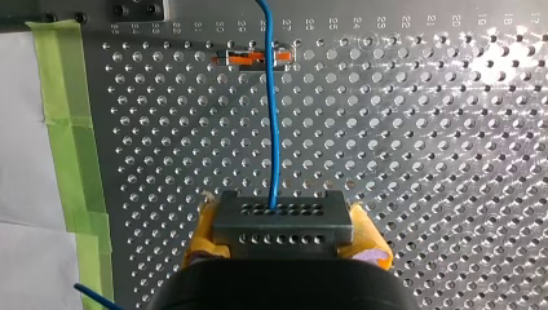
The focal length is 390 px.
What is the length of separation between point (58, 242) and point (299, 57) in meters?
0.332

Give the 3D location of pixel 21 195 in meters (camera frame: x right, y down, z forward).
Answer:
(-0.277, 0.032, 0.426)

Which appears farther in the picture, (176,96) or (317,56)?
(176,96)

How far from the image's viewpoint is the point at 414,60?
33.3 centimetres

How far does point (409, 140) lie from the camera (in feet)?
1.155

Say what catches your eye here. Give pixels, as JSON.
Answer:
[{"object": "connector", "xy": [281, 216]}]

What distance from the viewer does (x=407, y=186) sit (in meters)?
0.364

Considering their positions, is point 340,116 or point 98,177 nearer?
point 340,116

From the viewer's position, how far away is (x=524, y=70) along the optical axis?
32.4cm

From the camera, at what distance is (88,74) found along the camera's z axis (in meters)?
0.376

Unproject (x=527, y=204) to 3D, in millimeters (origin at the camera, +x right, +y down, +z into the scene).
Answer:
(229, 35, 354)

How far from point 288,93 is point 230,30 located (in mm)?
76

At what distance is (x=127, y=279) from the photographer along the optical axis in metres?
0.435

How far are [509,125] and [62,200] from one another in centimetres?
44.4

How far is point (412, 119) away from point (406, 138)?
0.059ft

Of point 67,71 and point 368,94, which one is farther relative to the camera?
point 67,71

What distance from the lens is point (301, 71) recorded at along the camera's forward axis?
0.348m

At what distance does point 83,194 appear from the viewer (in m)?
0.413
